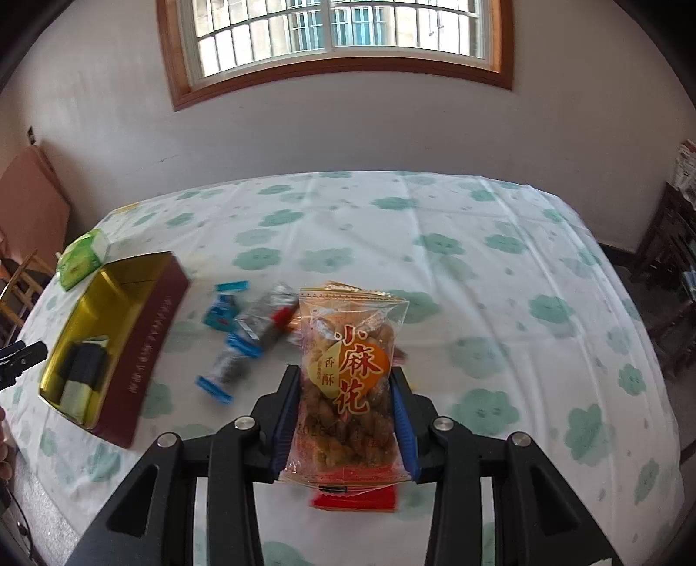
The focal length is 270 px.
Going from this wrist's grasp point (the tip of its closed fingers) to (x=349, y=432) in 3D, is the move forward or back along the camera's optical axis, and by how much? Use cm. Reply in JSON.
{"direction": "back", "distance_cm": 3.4}

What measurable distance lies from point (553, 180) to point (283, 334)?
1.438 m

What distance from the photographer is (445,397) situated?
198mm

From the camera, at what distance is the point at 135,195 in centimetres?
121.9

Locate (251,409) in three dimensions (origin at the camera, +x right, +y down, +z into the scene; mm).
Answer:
(-76, 91, 203)

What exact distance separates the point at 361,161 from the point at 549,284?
3.280 feet

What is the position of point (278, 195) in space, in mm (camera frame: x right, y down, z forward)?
(-116, -193, 452)

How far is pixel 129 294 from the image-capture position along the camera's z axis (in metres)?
0.311

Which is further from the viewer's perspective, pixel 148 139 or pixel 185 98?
pixel 148 139

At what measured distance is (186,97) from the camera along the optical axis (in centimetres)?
81.6

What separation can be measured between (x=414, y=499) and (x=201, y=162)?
1.480 m

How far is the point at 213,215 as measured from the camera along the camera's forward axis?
1.403ft

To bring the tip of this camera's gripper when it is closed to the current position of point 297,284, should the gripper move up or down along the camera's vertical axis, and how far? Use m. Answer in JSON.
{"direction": "up", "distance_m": 0.054}

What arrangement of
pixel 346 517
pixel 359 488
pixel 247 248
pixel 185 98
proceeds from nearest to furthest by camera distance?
pixel 359 488, pixel 346 517, pixel 247 248, pixel 185 98

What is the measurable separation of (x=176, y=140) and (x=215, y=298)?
1281mm

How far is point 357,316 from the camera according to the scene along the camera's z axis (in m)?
0.125

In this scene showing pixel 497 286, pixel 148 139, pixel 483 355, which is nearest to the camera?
pixel 483 355

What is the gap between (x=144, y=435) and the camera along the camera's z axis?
181 millimetres

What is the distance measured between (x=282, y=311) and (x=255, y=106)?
112.2 centimetres

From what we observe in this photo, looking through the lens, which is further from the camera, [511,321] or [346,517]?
[511,321]

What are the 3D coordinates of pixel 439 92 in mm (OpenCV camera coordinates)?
(389, -832, 776)

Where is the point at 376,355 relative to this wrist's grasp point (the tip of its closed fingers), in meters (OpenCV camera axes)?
(0.013, -0.014, -0.020)

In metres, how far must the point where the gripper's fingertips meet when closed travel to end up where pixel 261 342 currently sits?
0.122

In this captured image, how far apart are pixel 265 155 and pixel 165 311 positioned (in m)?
1.066

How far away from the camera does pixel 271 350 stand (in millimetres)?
241

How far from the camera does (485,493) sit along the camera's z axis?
139 mm

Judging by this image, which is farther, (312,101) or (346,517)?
(312,101)
